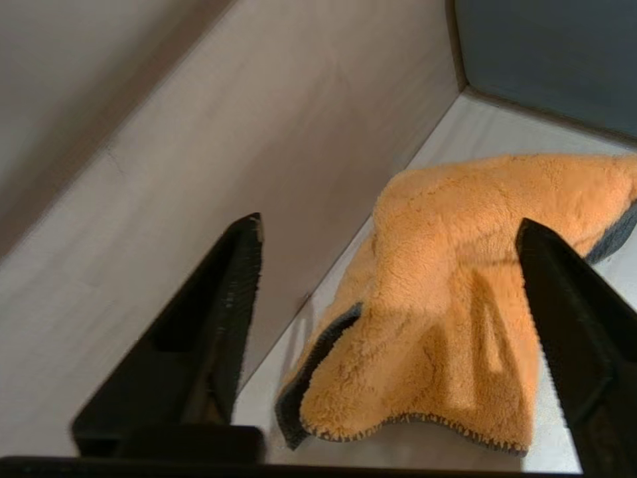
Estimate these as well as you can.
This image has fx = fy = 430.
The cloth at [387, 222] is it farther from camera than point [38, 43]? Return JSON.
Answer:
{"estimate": true}
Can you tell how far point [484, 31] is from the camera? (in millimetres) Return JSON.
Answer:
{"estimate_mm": 223}
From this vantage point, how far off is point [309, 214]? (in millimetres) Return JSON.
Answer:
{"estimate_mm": 243}
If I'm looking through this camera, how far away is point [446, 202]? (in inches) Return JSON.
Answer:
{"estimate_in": 6.8}
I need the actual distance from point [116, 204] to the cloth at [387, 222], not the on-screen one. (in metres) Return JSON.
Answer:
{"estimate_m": 0.101}
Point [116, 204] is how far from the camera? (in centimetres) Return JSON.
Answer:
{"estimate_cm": 15.9}
